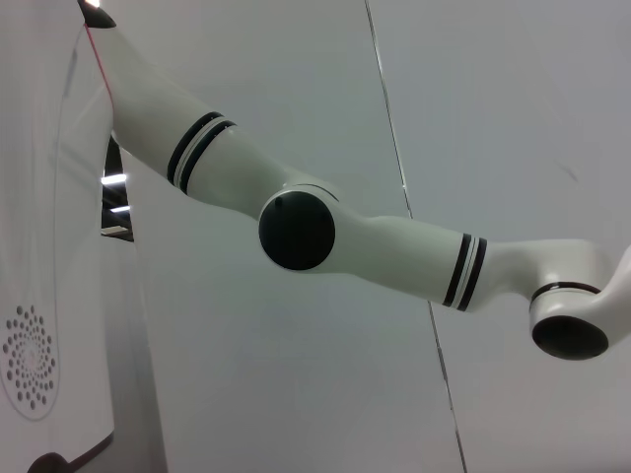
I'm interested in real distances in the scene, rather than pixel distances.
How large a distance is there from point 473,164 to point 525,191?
8.4 cm

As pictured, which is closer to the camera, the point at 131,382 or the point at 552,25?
the point at 552,25

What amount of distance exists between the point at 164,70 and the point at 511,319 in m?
0.629

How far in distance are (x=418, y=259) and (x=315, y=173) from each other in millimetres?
441

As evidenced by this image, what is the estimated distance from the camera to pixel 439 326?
0.852 meters

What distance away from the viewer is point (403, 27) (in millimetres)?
899

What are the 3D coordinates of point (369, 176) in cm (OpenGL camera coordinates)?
(6.9, 9.0, -87.7)

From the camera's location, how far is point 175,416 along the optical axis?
0.833 m

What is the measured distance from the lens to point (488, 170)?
874mm

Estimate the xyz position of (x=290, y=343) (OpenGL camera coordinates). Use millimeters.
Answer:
(-45, -150, -845)

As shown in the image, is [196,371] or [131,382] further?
[131,382]

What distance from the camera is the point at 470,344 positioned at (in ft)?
2.785

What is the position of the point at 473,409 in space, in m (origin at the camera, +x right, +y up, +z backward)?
(0.211, -0.240, -0.839)

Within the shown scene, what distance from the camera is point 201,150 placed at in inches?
17.76

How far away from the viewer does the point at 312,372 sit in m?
0.840

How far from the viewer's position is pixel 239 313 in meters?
0.850

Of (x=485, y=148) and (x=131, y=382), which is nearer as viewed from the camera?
(x=485, y=148)

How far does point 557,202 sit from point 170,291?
570 millimetres

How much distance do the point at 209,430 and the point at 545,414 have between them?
0.466 meters

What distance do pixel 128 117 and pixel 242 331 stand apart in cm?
46.4

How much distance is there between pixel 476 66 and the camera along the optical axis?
89.0 centimetres
